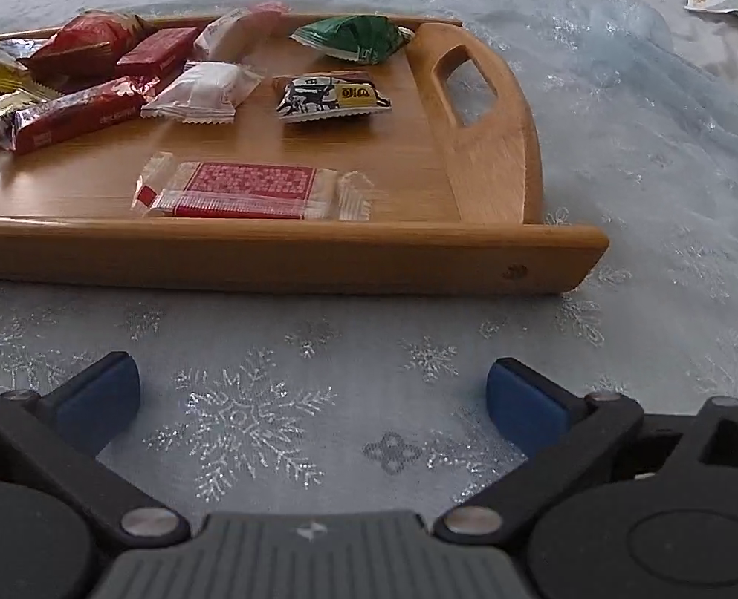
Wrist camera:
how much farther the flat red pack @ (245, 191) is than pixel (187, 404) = 0.051 metres.
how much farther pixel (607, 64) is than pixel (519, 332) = 0.165 metres.
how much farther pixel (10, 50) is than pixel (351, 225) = 0.118 metres.
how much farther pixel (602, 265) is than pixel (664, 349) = 0.029 metres.
